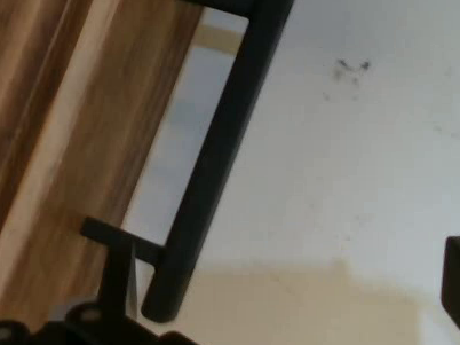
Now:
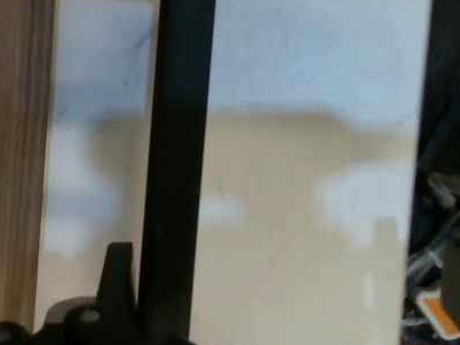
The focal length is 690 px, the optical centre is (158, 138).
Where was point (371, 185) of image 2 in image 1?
out of view
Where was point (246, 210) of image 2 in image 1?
out of view
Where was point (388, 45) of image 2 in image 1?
out of view
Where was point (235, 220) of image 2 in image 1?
out of view
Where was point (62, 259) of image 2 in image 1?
out of view
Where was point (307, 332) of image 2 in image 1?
out of view
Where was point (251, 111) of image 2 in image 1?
out of view
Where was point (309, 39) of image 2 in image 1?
out of view
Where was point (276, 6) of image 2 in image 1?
out of view
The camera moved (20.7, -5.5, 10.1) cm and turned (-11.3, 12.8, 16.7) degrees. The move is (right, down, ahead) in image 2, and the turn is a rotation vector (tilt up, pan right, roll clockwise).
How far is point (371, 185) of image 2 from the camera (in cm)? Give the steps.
In image 1: out of view, so can't triangulate
Depth by eye ≈ 25.1 cm
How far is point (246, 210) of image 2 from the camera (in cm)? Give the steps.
In image 1: out of view, so can't triangulate
Depth by eye ≈ 25.4 cm
